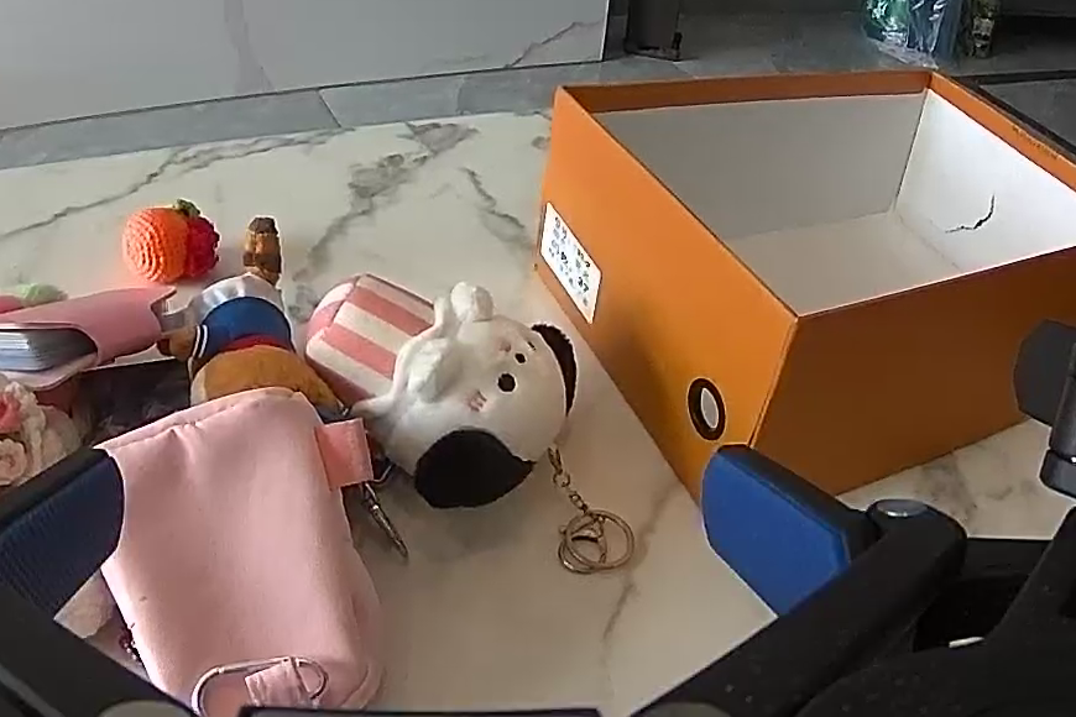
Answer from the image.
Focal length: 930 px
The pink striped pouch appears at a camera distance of 38.2 cm.
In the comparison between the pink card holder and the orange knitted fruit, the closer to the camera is the pink card holder.
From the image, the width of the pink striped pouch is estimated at 4.2 cm.
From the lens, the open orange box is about 34.5 cm away.
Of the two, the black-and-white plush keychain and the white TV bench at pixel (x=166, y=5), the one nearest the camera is the black-and-white plush keychain.
